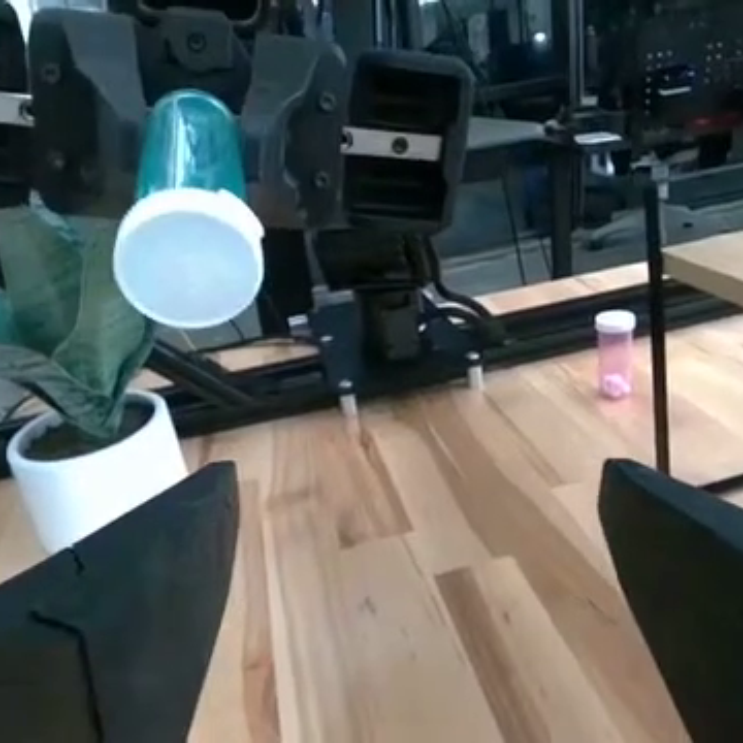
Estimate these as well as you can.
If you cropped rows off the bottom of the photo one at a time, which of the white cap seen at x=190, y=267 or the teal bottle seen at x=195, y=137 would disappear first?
the white cap
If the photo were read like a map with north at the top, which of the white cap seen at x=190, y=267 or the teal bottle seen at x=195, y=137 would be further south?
the white cap
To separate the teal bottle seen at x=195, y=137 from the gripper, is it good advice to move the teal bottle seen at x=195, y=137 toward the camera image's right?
no
